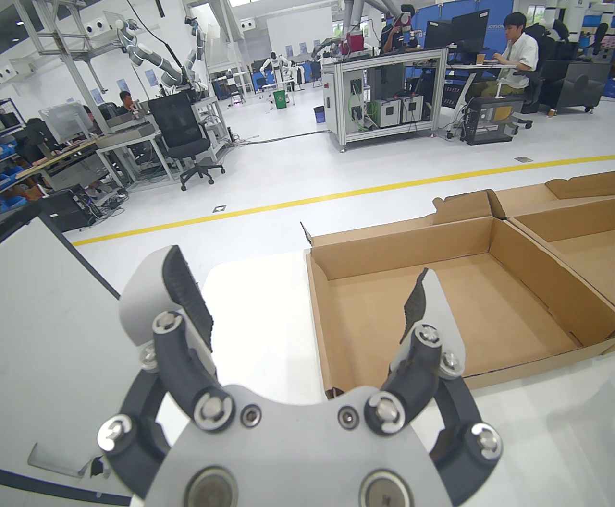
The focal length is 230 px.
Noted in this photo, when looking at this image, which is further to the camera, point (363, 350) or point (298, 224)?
point (298, 224)

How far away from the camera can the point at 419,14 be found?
271.3cm

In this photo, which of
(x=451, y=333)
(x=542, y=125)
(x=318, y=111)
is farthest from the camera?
(x=318, y=111)

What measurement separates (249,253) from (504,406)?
1.553 m

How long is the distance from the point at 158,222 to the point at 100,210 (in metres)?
1.199

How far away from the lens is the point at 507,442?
0.658 feet

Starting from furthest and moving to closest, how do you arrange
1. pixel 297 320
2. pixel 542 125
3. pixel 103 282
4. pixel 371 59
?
pixel 542 125 > pixel 371 59 > pixel 103 282 > pixel 297 320

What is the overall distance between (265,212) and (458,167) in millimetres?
1840

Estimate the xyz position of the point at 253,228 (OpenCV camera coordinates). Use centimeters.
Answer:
(-37.6, -22.9, 188.9)

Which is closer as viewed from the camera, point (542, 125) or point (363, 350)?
point (363, 350)

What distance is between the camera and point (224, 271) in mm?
484

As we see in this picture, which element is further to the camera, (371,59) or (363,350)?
(371,59)

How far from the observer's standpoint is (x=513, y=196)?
0.549 m

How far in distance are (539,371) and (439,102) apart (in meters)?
3.365

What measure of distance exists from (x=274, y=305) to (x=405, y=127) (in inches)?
122.48

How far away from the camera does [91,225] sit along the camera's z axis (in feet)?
8.439

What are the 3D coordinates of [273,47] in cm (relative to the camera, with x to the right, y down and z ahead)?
(-59.7, -482.8, 506.5)

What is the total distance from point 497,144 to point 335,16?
434.9 cm

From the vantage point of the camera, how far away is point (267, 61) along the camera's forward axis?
5183mm

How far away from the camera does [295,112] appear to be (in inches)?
185.30

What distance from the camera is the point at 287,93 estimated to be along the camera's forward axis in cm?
568.7

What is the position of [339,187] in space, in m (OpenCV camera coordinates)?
(0.382, -0.651, 2.156)

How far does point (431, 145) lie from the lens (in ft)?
8.380
